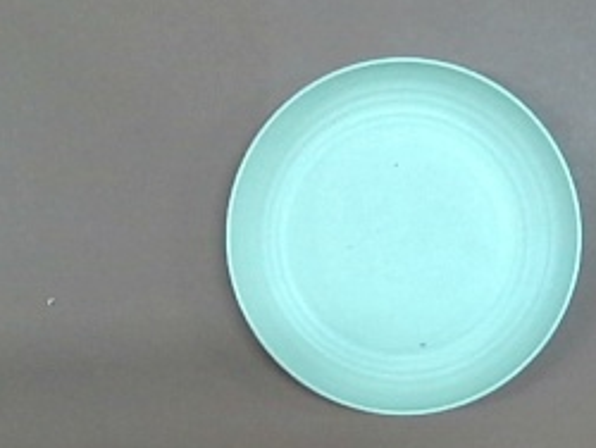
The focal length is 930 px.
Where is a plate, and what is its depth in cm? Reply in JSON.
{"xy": [404, 218], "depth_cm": 59.9}
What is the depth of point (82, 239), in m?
0.603
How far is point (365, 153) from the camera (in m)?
0.593
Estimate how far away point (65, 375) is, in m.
0.616
